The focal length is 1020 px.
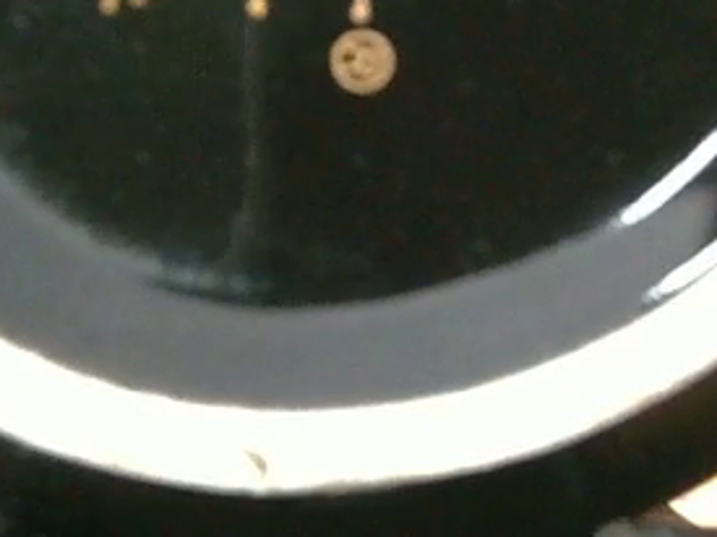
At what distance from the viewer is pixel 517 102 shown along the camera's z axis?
0.072 meters

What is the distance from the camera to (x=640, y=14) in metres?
0.070

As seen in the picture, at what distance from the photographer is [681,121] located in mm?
71

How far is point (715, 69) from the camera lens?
7.0 centimetres

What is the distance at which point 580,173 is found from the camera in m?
0.072

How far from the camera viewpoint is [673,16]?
7.0 centimetres

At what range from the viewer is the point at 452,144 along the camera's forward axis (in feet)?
0.238

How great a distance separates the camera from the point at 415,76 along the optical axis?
2.86 inches

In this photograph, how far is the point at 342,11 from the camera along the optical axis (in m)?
0.073
